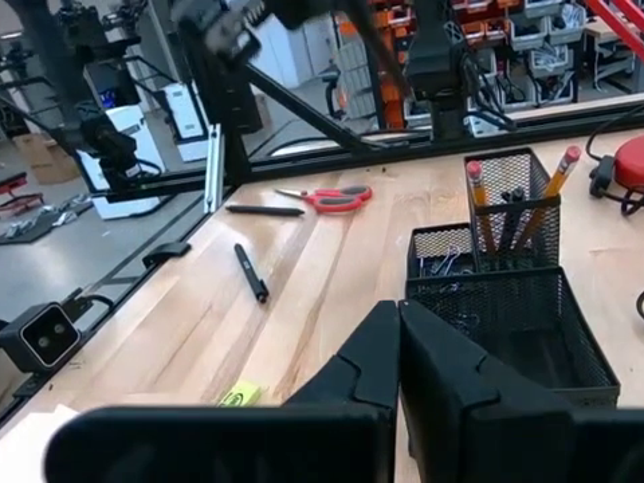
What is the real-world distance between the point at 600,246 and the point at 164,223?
10.020 ft

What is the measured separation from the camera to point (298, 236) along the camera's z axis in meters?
0.535

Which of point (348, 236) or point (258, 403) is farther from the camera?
point (348, 236)

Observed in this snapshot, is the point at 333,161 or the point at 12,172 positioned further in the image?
the point at 12,172

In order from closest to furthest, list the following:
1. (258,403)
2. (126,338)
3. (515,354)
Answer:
(515,354) → (258,403) → (126,338)

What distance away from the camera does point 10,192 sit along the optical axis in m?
3.957

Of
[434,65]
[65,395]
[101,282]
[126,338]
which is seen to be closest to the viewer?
[65,395]

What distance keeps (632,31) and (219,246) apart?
533mm

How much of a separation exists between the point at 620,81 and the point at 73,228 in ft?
14.667

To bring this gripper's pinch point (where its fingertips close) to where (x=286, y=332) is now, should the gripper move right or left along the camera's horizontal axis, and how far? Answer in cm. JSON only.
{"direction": "left", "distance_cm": 4.8}

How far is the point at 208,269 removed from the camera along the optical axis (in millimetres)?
514

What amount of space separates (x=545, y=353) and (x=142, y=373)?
0.315 meters

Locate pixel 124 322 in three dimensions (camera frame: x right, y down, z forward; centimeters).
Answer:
(-19.9, 8.2, 45.3)

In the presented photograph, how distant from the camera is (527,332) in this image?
0.296 meters

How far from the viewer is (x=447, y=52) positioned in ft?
1.904

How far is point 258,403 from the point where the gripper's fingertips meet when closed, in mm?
235

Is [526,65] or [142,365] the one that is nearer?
[142,365]

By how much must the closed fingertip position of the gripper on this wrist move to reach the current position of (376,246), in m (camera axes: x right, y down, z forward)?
(0.041, -0.014, 0.362)

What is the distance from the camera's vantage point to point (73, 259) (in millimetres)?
2888

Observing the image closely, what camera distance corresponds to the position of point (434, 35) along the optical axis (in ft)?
1.909

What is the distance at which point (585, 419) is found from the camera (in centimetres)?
3.2

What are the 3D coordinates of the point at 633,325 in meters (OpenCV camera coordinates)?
(0.217, 0.058, 0.285)

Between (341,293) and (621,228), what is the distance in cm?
26.9

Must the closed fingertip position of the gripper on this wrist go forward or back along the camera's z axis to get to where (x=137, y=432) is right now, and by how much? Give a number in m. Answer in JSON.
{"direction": "back", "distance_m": 0.073}

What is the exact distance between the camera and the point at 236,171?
75.1 cm

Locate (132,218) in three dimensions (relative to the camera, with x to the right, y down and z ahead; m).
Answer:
(-1.419, -0.176, 3.361)

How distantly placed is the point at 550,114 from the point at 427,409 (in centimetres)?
72.2
